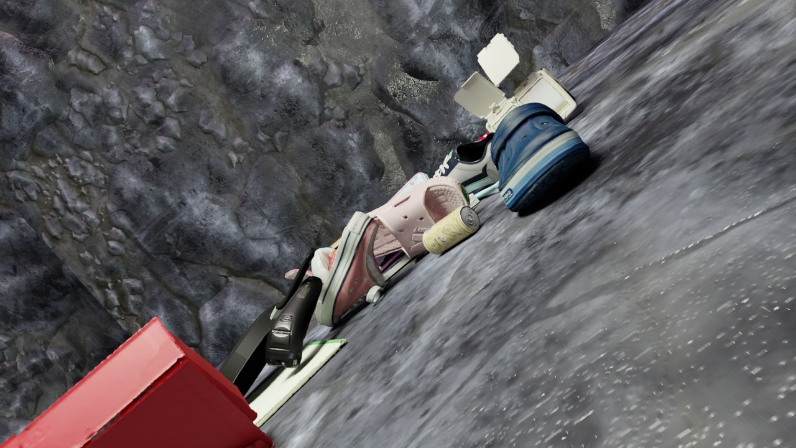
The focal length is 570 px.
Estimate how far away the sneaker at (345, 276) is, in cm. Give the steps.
Opposite edges: (368, 215), (327, 326)
Physical span across the view ≈ 18.5 cm
Span in the image = √((368 - 327)² + (326 - 215)²) = 118 px
Distance = focal length · physical span / span in the image = 570 · 18.5 / 118 = 89.4 cm
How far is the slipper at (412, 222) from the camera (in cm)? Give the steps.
Opposite edges: (374, 252), (466, 193)
Physical span across the view ≈ 17.2 cm
Span in the image = √((466 - 374)² + (252 - 193)²) = 109 px
Distance = focal length · physical span / span in the image = 570 · 17.2 / 109 = 89.9 cm
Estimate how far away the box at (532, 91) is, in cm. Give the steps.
Opposite edges: (484, 47), (565, 120)
Physical span across the view ≈ 18.9 cm
Span in the image = √((565 - 484)² + (120 - 47)²) = 109 px
Distance = focal length · physical span / span in the image = 570 · 18.9 / 109 = 98.8 cm
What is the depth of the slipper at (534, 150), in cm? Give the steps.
Opposite edges: (502, 198), (580, 137)
Physical span across the view ≈ 11.5 cm
Span in the image = √((580 - 502)² + (198 - 137)²) = 99 px
Distance = focal length · physical span / span in the image = 570 · 11.5 / 99 = 66.2 cm
